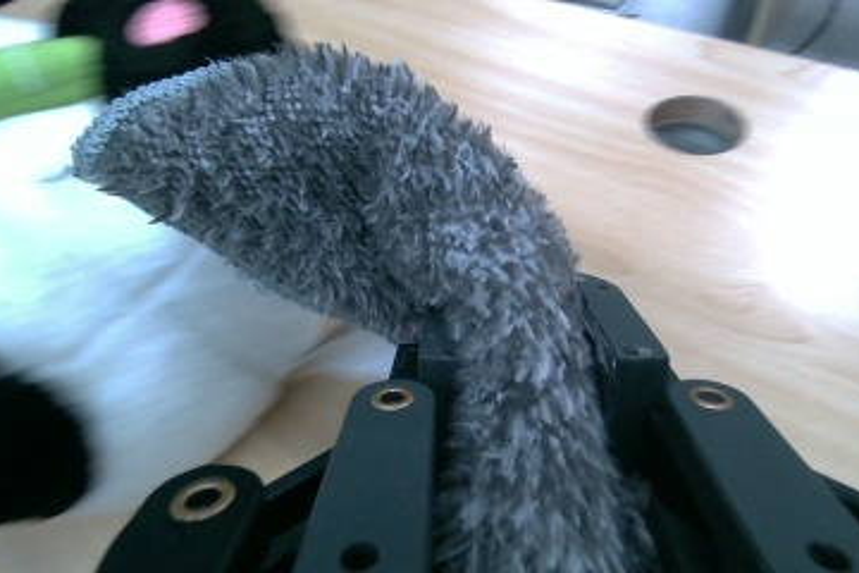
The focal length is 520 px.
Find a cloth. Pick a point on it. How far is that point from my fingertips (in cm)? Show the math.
Where the fingertips would meet: pixel (519, 316), depth ≈ 11.2 cm
Cloth: pixel (368, 204), depth ≈ 10.1 cm
Ahead = object depth − fingertip depth = 10.1 − 11.2 = -1.1 cm
Right of the fingertips ≈ -3.0 cm
Down from the fingertips ≈ -2.2 cm
Total distance = √(ahead² + right² + down²) = √((-1.1)² + (-3.0)² + (-2.2)²) = 3.9 cm
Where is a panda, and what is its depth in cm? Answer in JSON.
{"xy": [153, 311], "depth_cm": 13.3}
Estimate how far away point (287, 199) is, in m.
0.099
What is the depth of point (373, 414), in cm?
6.8
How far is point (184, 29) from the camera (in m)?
0.125
